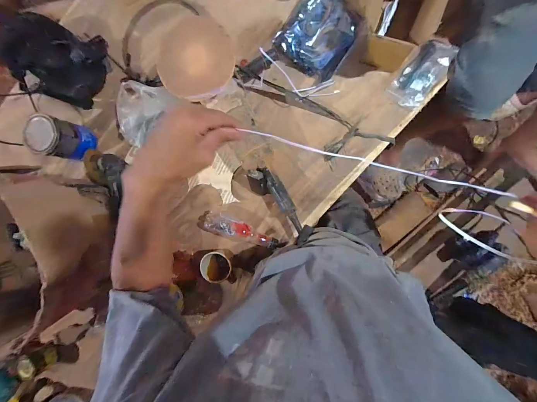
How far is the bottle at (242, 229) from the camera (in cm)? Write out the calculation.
Opposite edges: (199, 217), (277, 245)
Physical span ≈ 22.6 cm
Span in pixels = √((277 − 199)² + (245 − 217)²) = 83 px
Focal length ≈ 240 px
Depth = focal length × physical span ÷ span in pixels = 240 × 22.6 ÷ 83 = 65.3 cm
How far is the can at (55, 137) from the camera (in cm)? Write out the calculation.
Opposite edges: (23, 130), (97, 147)
Physical span ≈ 21.3 cm
Span in pixels = √((97 − 23)² + (147 − 130)²) = 76 px
Depth = focal length × physical span ÷ span in pixels = 240 × 21.3 ÷ 76 = 67.3 cm
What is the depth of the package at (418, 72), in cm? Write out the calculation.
Opposite edges: (448, 42), (398, 104)
Physical span ≈ 20.4 cm
Span in pixels = √((448 − 398)² + (104 − 42)²) = 80 px
Depth = focal length × physical span ÷ span in pixels = 240 × 20.4 ÷ 80 = 61.2 cm
